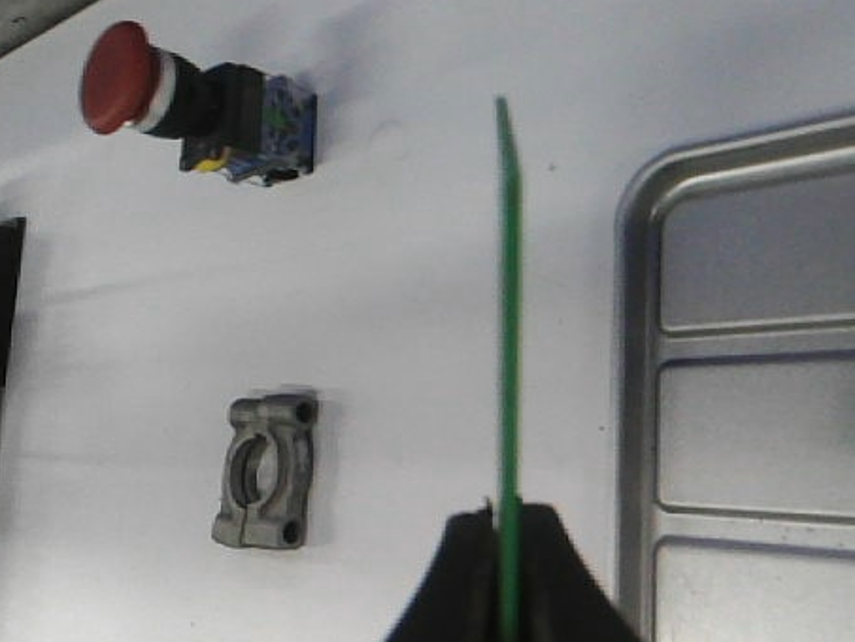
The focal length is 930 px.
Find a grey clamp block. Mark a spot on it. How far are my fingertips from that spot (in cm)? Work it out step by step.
Where the fingertips would meet: at (510, 580), depth ≈ 11.7 cm
Grey clamp block: at (268, 465), depth ≈ 33.2 cm
Forward = object depth - fingertip depth = 33.2 - 11.7 = 21.5 cm
Right of the fingertips ≈ -8.1 cm
Down from the fingertips ≈ 1.8 cm
Total distance = sqrt(forward^2 + right^2 + down^2) = sqrt(21.5^2 + (-8.1)^2 + 1.8^2) = 23.0 cm
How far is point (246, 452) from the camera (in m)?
0.336
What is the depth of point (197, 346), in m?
0.381
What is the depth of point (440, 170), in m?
0.304
